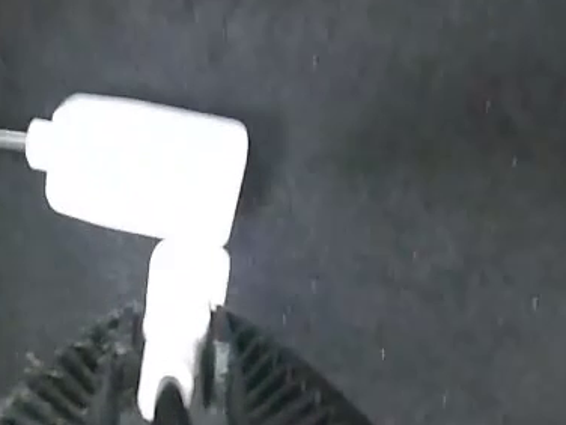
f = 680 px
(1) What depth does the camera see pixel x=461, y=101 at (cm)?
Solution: 18.5 centimeters
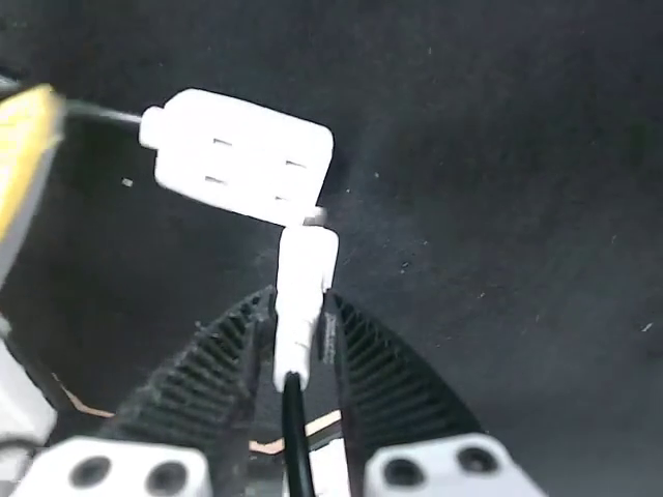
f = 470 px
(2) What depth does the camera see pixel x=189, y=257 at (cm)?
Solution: 18.0 centimeters
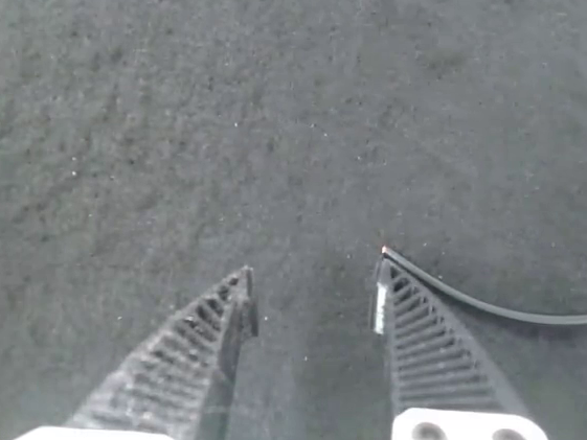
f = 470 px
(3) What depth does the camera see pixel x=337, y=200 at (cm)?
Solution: 16.4 centimeters
